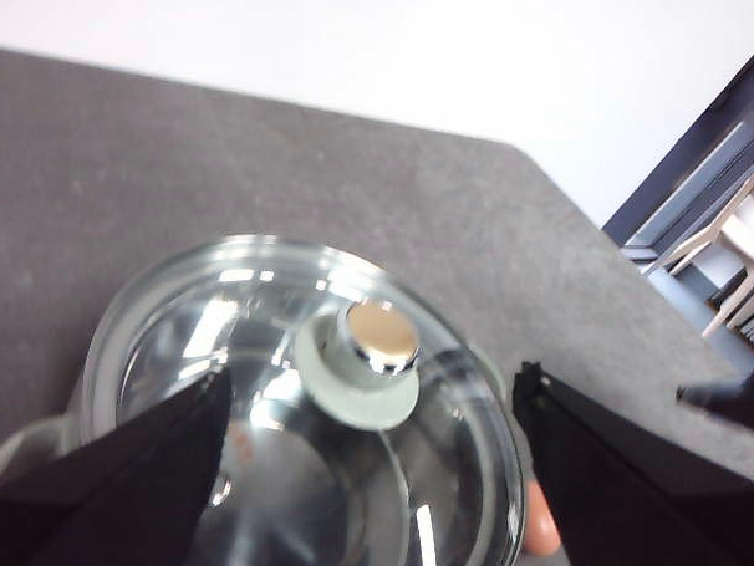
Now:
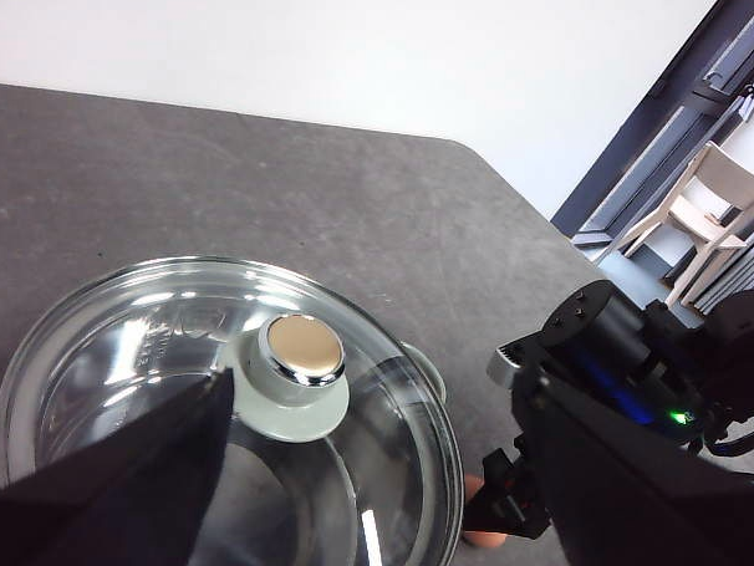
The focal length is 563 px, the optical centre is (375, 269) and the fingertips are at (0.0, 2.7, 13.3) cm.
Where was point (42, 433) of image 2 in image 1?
[123, 397]
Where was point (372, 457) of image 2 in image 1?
[427, 454]
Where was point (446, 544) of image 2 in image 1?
[507, 546]
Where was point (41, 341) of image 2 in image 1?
[123, 312]
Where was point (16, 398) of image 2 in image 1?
[101, 364]
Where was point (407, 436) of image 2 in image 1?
[466, 434]
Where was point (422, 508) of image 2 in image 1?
[481, 508]
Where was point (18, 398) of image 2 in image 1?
[102, 364]
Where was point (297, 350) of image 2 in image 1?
[376, 336]
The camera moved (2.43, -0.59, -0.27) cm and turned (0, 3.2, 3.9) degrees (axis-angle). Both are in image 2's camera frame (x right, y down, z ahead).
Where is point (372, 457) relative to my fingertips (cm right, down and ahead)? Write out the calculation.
In image 1: (427, 454)
Lens distortion: small
Corrected for the turn = (427, 454) rotated by (0, -3.2, -3.9) degrees = (408, 450)
Shift in x = 408 - 372 = 36 px
Pixels from centre = 408 - 375 = 33 px
Depth = (focal length * move right - pixels from centre * move ahead) / shift = (563 * 2.43 - 33 * (-0.27)) / 36 = (1368.09 - (-8.91)) / 36 = 1377 / 36 = 38.2 cm
Right of the camera = (x - centre x) * depth / focal length = (372 - 375) * 38.2 / 563 = -0.2 cm
Down from the camera = (y - centre y) * depth / focal length = (457 - 269) * 38.2 / 563 = 12.8 cm
Offset = (right, down, depth) - fingertips = (-0.2, 12.8, 38.2) - (0.0, 2.7, 13.3) = (-0.2, 10.1, 24.9) cm
Between the fingers? no
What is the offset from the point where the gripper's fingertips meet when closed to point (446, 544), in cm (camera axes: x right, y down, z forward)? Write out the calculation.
In image 1: (507, 546)
Lens distortion: small
Corrected for the turn = (507, 546) rotated by (0, -3.2, -3.9) degrees = (492, 534)
Shift in x = 492 - 446 = 46 px
Pixels from centre = 492 - 375 = 117 px
Depth = (focal length * move right - pixels from centre * move ahead) / shift = (563 * 2.43 - 117 * (-0.27)) / 46 = (1368.09 - (-31.59)) / 46 = 1399.68 / 46 = 30.4 cm
Right of the camera ~ 3.8 cm
Down from the camera ~ 14.7 cm
Offset = (right, down, depth) - fingertips = (3.8, 14.7, 30.4) - (0.0, 2.7, 13.3) = (3.8, 12.0, 17.1) cm
Between the fingers? no
